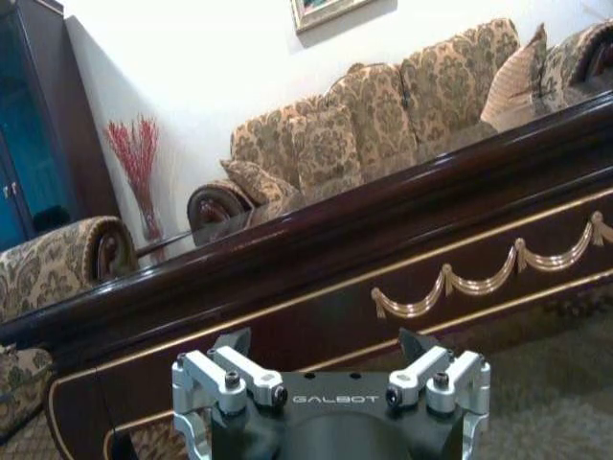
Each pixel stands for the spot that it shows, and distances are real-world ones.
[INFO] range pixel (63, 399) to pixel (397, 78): 7.1 ft
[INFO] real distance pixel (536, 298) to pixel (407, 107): 5.9 ft
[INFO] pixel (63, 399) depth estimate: 1.8 ft
